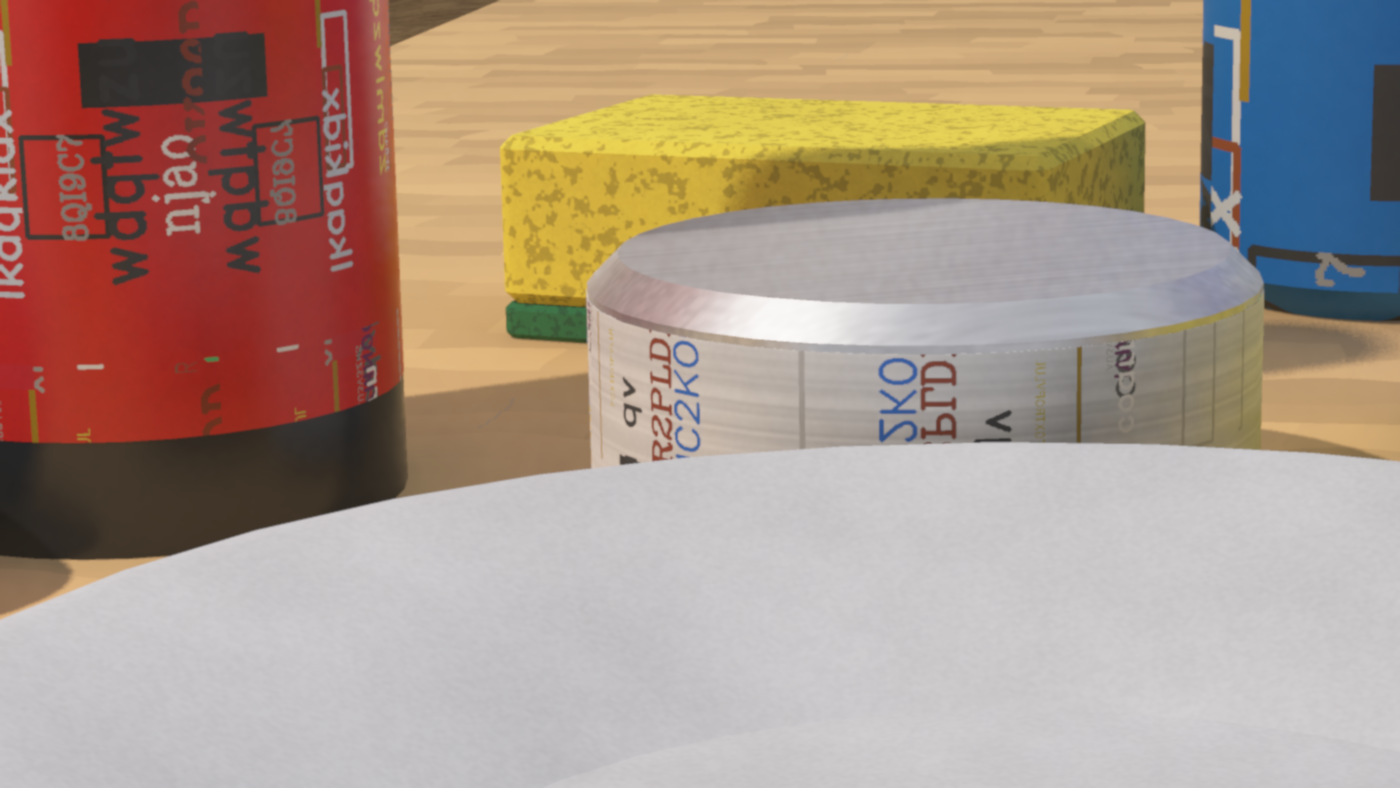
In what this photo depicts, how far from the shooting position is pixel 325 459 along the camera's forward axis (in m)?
0.38

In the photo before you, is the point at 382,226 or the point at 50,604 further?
the point at 382,226

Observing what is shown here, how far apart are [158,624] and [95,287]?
0.302 feet

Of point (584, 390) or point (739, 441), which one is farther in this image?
point (584, 390)

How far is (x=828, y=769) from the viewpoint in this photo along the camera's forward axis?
0.28 m

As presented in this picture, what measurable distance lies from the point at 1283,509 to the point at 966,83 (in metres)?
0.53

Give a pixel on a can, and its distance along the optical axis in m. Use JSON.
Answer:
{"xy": [922, 331], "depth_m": 0.334}

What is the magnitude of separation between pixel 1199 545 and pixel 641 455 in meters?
0.07

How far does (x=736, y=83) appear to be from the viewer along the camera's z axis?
0.85 metres

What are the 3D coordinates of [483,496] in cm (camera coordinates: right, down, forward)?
(-2.3, 1.1, 31.3)

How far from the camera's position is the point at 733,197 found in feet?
1.56

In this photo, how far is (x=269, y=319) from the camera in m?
0.37

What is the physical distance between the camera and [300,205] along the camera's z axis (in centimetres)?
36.9

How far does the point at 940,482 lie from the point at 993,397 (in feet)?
0.05

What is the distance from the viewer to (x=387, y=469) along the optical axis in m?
0.39

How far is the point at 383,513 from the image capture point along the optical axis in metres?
0.31

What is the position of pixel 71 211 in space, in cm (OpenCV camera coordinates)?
(-7.6, -2.2, 35.8)

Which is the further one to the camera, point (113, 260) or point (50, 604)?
point (113, 260)
